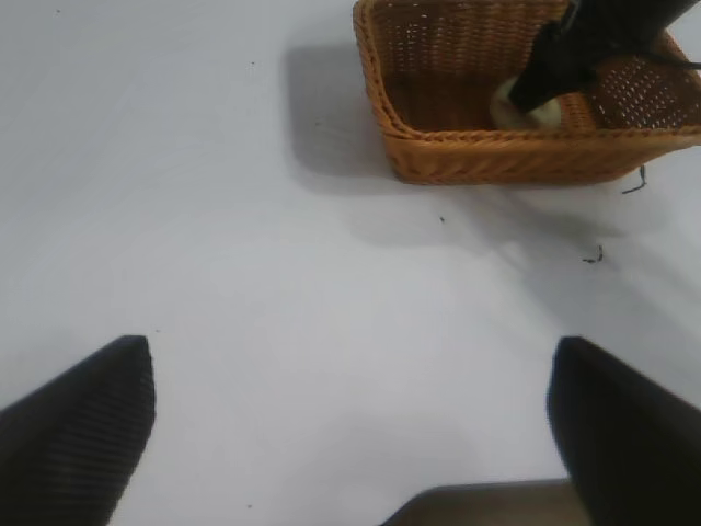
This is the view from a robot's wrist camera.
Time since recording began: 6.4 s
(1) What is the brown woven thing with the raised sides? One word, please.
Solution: Basket
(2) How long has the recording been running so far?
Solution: The recording has been running for 6.4 seconds.
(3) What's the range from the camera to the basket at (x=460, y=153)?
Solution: 15.1 inches
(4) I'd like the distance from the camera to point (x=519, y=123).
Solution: 17.8 inches
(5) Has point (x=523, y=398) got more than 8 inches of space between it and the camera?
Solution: yes
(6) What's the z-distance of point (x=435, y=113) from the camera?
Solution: 19.0 inches
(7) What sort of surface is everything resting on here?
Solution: A smooth, pale surface
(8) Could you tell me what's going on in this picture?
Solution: A brown woven basket sits near the top right of a pale surface, with something dark reaching into it over a pale, rounded object. A few small dark bits are scattered on the surface, and blurry dark shapes show at the bottom corners. Much of the surface is otherwise empty.
